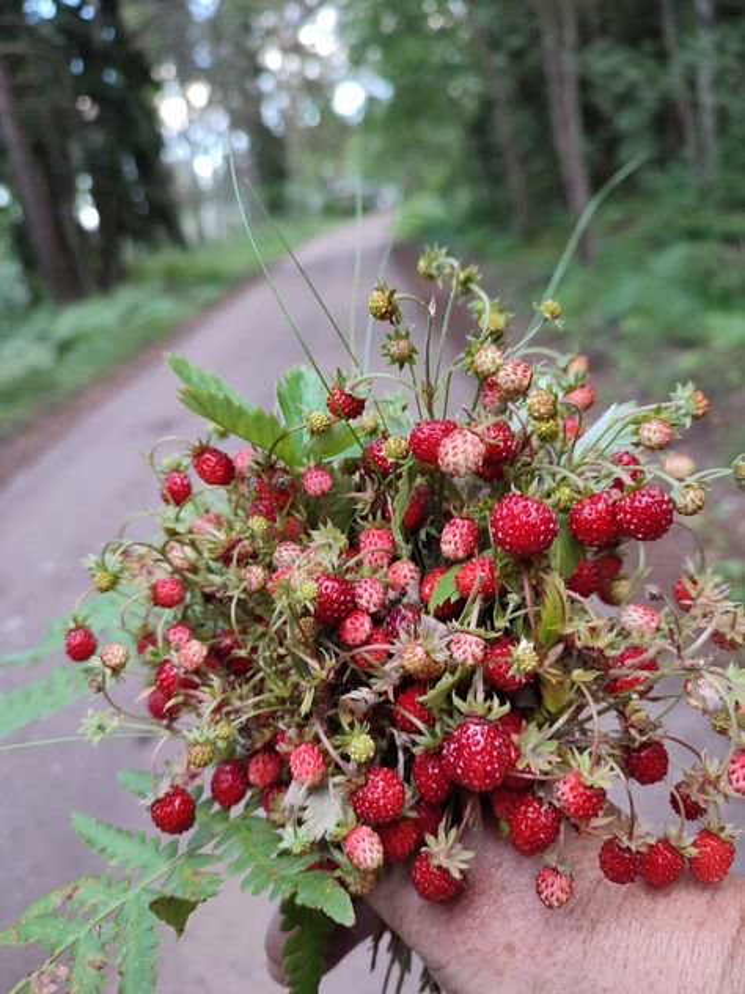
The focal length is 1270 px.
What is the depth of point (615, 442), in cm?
27.1
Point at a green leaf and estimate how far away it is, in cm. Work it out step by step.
Position in the image: (230, 409)
Edge pixels: (167, 357), (296, 456)
Size in pixels = √((296 − 167)² + (456 − 357)²) = 163 px
Real size ≈ 3.5 cm
Depth = focal length × real size ÷ size in pixels = 1270 × 3.5 ÷ 163 = 27.3 cm
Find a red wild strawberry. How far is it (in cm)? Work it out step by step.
Position in the image: (477, 755)
Edge pixels: (464, 722), (491, 788)
Size in pixels = √((491 − 464)² + (788 − 722)²) = 71 px
Real size ≈ 1.4 cm
Depth = focal length × real size ÷ size in pixels = 1270 × 1.4 ÷ 71 = 25.0 cm
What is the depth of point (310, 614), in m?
0.264
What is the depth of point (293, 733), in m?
0.264
